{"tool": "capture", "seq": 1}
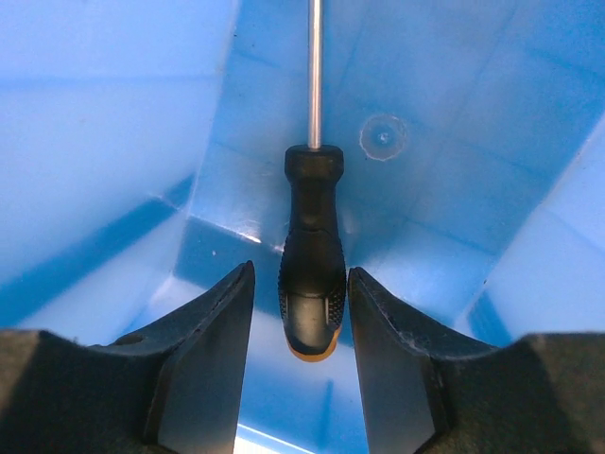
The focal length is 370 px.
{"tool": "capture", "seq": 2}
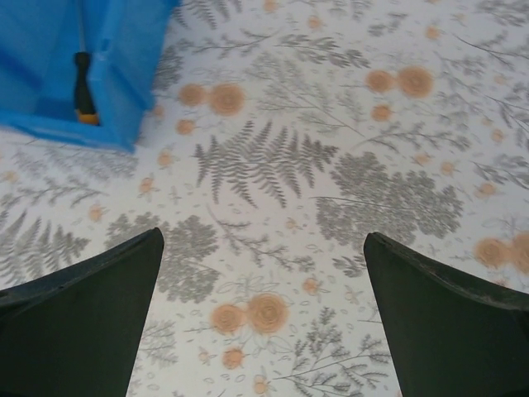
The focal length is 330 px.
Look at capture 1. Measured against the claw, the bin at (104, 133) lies left.
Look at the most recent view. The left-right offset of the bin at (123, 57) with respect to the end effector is 12.7 centimeters left.
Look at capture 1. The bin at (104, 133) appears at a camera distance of 8.6 centimeters.
